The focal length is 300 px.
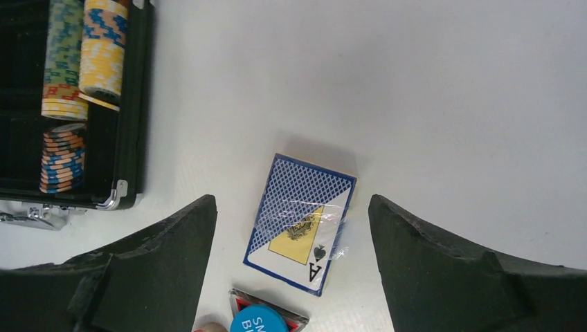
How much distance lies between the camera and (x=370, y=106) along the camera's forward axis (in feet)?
0.758

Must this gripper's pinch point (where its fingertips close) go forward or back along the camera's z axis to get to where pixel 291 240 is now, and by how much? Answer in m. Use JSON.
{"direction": "forward", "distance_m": 0.072}

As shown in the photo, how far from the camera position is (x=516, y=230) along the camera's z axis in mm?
200

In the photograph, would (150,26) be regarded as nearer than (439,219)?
No

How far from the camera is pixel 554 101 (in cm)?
19.7

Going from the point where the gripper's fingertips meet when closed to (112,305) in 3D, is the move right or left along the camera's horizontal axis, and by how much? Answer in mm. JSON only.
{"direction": "left", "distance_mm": 37}

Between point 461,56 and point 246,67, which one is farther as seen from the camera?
point 246,67

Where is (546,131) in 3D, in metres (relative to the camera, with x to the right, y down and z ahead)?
(0.168, -0.024, 0.198)

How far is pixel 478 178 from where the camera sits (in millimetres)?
208

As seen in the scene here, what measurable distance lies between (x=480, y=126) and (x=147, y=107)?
0.288 m

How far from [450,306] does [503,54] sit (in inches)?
8.10

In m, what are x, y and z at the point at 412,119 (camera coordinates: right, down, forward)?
(0.087, -0.035, 0.222)

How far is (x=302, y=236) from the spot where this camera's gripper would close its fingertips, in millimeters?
78

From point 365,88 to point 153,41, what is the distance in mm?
212

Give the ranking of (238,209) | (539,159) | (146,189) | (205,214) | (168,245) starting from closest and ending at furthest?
(168,245), (205,214), (539,159), (238,209), (146,189)

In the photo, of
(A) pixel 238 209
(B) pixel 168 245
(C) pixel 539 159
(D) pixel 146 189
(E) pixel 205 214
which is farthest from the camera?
(D) pixel 146 189

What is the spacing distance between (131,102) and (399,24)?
23.3cm

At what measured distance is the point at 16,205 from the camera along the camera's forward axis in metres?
0.332

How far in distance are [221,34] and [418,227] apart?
24.7cm

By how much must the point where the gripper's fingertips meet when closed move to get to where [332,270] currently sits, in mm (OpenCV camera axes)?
(30, 65, 83)

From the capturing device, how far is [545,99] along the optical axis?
0.652 feet

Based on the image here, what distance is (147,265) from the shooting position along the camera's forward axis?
3.06 inches

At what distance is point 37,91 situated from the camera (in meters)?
0.312

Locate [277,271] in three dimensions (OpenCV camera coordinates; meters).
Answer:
(-0.014, 0.079, 0.223)

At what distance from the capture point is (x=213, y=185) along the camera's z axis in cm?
26.6

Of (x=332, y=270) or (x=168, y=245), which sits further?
(x=332, y=270)

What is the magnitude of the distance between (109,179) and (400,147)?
25.3 centimetres
